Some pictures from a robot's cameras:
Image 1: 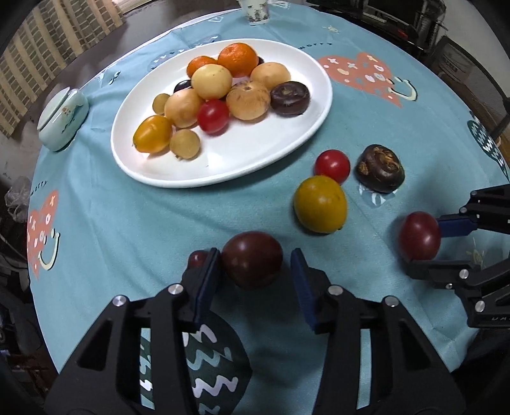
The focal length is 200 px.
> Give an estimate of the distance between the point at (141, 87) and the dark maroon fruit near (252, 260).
~26.7 centimeters
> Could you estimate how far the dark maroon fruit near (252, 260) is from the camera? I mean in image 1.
~10.7 centimeters
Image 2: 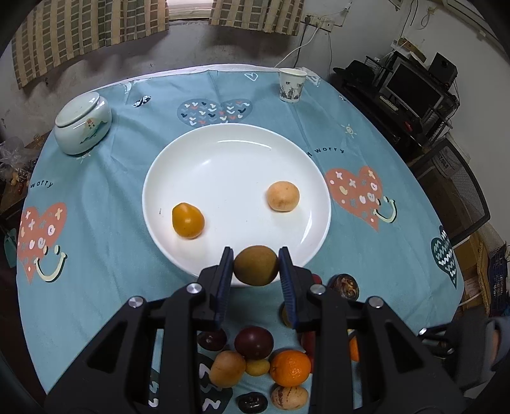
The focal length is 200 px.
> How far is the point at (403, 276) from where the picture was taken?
~25.5 centimeters
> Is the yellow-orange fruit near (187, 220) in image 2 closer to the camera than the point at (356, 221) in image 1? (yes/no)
No
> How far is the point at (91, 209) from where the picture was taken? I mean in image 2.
~21.4 centimeters
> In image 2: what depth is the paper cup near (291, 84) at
~41.0 centimeters
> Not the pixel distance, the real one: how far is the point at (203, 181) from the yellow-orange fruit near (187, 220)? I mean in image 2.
~8.3 centimeters
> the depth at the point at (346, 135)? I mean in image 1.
~17.3 centimeters
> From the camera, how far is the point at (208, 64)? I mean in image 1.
~14.7 centimeters
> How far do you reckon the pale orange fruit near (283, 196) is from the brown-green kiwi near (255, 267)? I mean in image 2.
~15.6 centimeters
